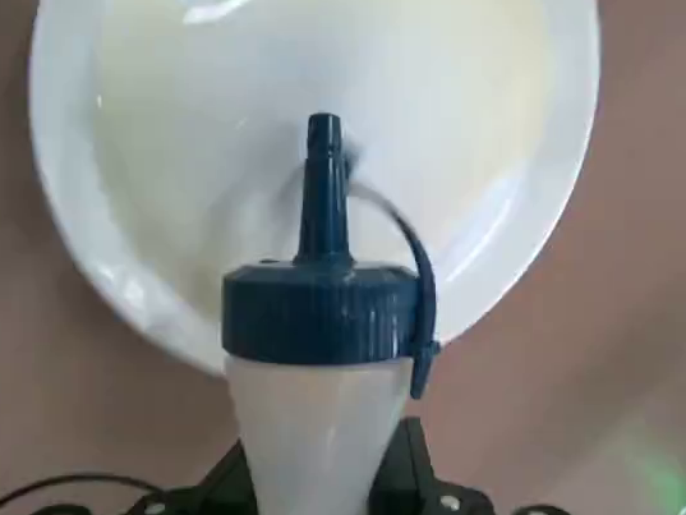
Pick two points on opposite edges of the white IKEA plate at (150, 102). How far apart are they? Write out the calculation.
Actual span ≈ 18.0 cm
Edge pixels: (40, 173), (576, 173)
Apparent span = 576 - 40 = 536 px
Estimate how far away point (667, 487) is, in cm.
44.6
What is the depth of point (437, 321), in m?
0.21
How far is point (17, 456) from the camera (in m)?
0.18
